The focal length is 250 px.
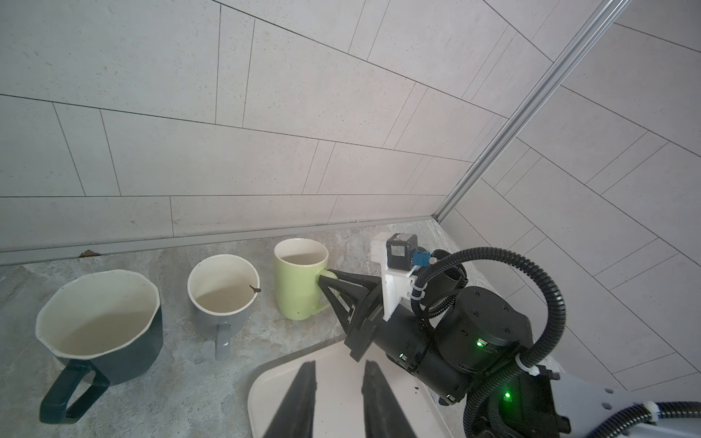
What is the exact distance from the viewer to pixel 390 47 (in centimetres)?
39.1

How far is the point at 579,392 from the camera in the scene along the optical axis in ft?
0.74

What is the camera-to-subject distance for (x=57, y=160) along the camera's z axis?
300mm

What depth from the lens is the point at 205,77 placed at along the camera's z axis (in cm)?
31.1

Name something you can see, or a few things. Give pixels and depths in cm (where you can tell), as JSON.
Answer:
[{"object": "light green mug", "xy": [299, 280], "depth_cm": 34.7}, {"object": "grey mug", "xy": [223, 292]}, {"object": "dark teal mug", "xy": [102, 322], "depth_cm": 26.3}]

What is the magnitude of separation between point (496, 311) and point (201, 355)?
35.8 cm

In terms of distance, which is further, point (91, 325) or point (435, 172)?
point (435, 172)

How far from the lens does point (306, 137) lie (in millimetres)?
437

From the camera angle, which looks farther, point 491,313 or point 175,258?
point 175,258

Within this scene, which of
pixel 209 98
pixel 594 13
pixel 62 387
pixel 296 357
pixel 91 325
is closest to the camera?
pixel 62 387

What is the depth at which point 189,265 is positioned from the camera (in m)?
0.41

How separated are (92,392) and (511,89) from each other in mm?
889

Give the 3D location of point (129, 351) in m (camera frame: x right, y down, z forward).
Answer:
(-0.193, 0.101, 0.225)

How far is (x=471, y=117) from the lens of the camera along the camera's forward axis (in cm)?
60.1

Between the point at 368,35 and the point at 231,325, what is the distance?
1.389ft

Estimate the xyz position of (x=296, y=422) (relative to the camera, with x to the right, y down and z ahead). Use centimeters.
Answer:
(-1.1, 4.7, 6.4)

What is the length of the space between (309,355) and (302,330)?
0.151ft

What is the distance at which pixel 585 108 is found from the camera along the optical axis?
0.58 metres
